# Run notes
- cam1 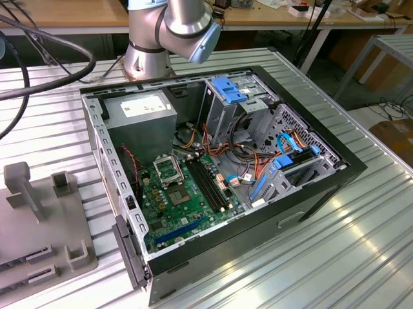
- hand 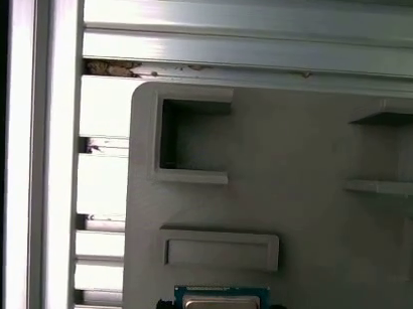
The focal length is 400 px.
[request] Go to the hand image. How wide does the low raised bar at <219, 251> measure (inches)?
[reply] 0.7 inches
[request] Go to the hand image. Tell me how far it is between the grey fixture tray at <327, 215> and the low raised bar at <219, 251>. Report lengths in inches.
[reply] 2.3 inches
